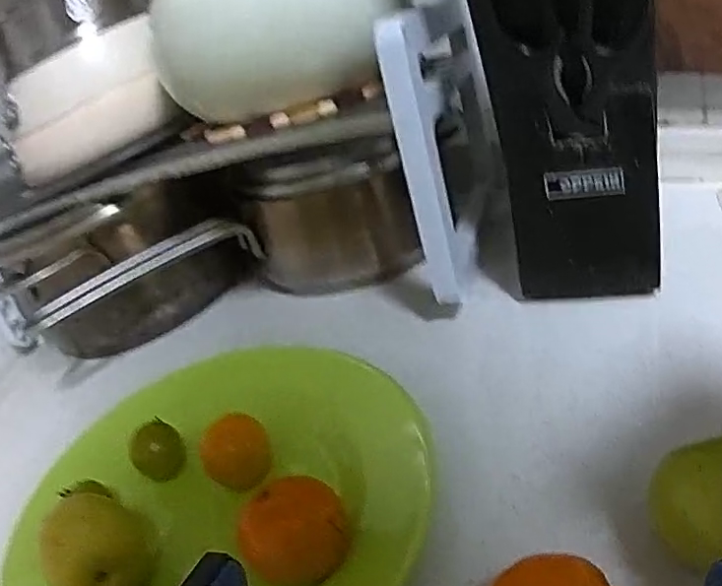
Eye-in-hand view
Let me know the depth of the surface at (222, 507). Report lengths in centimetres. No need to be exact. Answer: Estimated at 26 cm.
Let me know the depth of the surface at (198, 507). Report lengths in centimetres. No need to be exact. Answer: Estimated at 26 cm.
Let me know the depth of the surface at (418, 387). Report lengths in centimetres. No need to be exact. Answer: Estimated at 30 cm.
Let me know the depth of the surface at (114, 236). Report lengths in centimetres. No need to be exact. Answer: Estimated at 39 cm.
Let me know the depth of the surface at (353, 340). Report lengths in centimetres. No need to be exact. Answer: Estimated at 36 cm.
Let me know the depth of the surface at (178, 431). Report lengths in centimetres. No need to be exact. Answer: Estimated at 31 cm.
